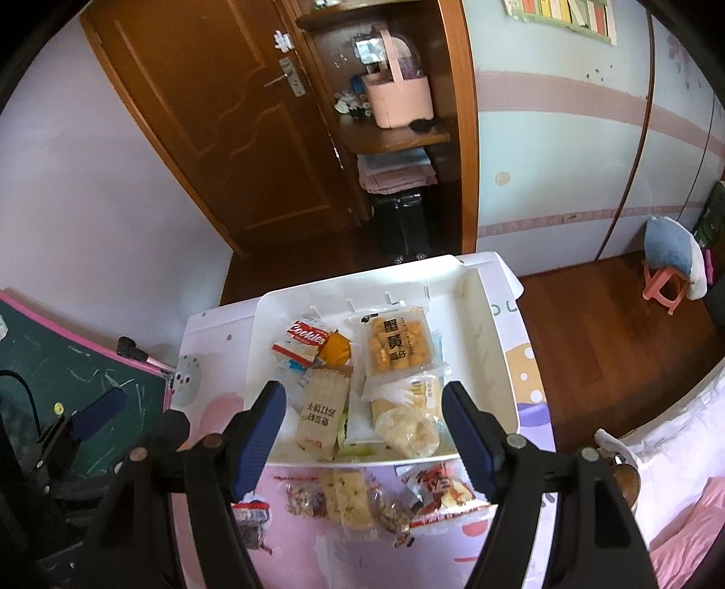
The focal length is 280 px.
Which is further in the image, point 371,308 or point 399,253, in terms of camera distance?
point 399,253

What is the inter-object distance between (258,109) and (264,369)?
1140 millimetres

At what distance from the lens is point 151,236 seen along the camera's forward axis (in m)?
0.967

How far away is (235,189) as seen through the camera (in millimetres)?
1271

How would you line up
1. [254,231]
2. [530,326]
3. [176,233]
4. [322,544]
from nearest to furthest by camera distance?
[322,544] → [530,326] → [176,233] → [254,231]

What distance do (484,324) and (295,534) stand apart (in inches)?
15.45

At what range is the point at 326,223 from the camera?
1503mm

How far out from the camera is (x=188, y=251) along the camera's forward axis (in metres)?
1.229

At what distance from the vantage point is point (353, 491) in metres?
0.286

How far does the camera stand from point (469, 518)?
21.4cm

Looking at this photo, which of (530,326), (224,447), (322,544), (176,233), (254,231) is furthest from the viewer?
(254,231)

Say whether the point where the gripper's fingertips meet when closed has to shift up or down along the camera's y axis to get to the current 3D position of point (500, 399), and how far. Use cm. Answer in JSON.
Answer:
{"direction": "down", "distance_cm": 6.4}

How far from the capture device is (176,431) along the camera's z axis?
0.107 m

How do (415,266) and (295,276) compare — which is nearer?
(415,266)

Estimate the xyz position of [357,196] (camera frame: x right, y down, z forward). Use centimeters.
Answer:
(-2.9, -61.0, 138.0)

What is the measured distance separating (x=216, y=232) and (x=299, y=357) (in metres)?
1.468

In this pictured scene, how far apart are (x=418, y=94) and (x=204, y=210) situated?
131.0 centimetres

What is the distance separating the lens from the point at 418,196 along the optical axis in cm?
99.8

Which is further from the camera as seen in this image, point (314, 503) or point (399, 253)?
point (399, 253)

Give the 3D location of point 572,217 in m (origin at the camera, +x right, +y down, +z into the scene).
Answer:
(0.818, -0.369, 0.807)

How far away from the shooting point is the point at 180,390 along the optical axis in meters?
0.466

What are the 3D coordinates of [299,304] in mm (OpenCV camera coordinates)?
(-99, -11, 425)

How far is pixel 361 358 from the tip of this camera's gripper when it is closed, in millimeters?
253

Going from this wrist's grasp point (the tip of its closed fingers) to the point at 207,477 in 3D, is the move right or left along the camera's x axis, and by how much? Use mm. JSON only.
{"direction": "left", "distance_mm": 44}

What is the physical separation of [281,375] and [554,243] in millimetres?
1136

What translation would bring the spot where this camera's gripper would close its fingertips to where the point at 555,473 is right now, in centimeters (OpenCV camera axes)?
(5.8, 1.3, -7.1)

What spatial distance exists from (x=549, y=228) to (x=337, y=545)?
1150mm
